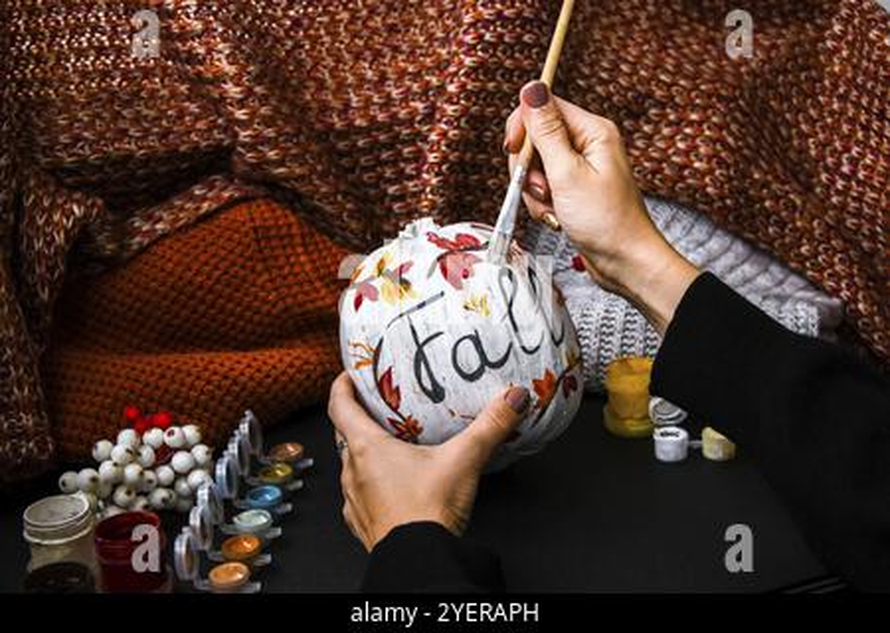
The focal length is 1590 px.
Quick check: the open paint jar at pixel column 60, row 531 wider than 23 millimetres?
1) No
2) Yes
2)
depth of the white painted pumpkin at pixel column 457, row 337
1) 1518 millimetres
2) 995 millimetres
2)
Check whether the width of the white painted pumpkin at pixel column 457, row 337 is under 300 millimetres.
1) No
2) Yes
2)
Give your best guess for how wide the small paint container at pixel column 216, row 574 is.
24 millimetres
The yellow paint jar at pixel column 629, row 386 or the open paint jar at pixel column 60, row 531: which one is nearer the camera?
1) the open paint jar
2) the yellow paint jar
1)
